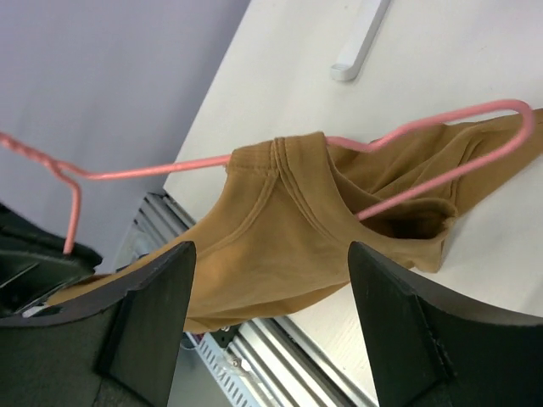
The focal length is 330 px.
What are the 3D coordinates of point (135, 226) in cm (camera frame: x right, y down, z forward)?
(-32.4, 4.5, 76.8)

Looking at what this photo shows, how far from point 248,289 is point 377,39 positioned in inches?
15.33

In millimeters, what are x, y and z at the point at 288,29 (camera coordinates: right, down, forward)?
(23, -309, 573)

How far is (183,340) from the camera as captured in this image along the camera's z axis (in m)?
0.583

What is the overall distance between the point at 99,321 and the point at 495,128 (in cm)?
36.4

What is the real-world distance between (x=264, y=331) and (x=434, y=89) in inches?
15.26

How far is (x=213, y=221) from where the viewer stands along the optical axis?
0.619 feet

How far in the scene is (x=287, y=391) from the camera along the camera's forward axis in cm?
43.2

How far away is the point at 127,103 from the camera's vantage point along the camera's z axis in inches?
25.41

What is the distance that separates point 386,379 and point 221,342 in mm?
455

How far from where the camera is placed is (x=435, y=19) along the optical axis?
406 millimetres

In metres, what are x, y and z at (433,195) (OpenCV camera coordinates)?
(0.162, -0.012, 0.339)

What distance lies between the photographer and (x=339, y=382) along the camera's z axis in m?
0.395

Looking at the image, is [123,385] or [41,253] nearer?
[123,385]

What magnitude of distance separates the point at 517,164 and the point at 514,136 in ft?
0.088

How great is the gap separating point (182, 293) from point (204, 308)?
15.0cm

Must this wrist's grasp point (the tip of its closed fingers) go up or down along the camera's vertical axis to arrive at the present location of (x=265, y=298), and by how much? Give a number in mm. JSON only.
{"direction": "down", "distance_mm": 63}

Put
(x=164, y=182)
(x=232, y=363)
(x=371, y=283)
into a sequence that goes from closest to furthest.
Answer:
(x=371, y=283)
(x=232, y=363)
(x=164, y=182)

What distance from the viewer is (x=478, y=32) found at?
0.370 meters

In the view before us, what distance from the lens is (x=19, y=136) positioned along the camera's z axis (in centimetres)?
56.1

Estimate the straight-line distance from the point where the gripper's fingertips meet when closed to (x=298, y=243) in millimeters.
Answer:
67

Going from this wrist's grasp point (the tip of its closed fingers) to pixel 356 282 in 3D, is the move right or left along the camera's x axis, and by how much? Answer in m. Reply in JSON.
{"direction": "right", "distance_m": 0.036}

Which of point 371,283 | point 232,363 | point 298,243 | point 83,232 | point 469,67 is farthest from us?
point 83,232

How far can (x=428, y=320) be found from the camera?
0.075 metres

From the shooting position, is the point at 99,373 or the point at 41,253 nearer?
the point at 99,373

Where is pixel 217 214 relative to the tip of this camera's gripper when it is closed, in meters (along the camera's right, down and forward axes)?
(-0.030, -0.016, 0.035)

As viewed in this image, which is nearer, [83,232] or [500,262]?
[500,262]
